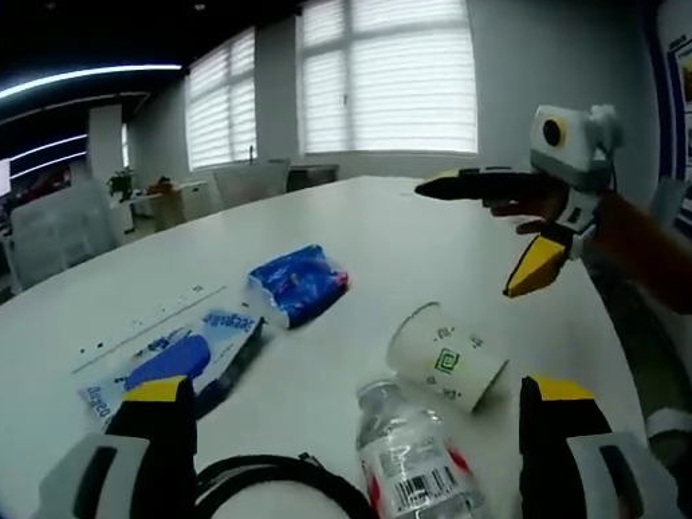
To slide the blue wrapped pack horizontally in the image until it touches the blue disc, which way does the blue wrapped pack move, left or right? left
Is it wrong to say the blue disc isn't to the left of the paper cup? yes
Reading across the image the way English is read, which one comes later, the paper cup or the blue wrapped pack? the paper cup
